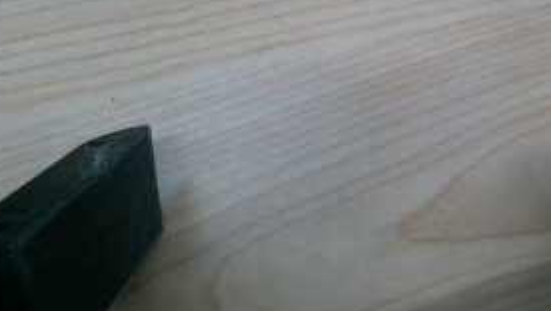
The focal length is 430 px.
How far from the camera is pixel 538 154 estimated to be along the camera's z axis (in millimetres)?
97

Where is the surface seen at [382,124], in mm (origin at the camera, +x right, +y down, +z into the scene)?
(27, -8, 105)

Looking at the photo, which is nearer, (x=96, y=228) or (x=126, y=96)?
(x=96, y=228)

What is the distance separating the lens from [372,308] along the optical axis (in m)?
0.09

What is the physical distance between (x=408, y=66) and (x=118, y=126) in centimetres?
7.6

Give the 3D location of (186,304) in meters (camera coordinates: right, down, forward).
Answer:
(-0.018, 0.031, 0.095)

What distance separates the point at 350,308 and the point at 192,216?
0.04 m

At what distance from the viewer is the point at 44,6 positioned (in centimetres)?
13.0

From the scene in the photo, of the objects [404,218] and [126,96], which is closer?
[404,218]

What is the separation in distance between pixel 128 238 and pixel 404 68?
3.00 inches

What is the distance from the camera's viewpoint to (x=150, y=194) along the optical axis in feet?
0.28

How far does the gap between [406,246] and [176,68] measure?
2.90 inches

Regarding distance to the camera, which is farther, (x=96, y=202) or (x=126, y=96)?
(x=126, y=96)

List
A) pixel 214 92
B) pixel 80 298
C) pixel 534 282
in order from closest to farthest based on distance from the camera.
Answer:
pixel 80 298 → pixel 534 282 → pixel 214 92

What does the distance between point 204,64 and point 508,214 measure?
0.08m

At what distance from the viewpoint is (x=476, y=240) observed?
9.2cm

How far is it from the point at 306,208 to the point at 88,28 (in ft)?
0.26

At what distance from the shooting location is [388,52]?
0.369 feet

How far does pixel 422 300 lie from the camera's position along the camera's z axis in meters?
0.09

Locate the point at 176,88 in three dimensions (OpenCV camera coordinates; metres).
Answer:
(-0.025, -0.018, 0.116)

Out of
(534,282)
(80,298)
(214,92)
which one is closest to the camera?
(80,298)

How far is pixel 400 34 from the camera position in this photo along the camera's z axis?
114mm

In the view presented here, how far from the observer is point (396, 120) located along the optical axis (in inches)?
4.14
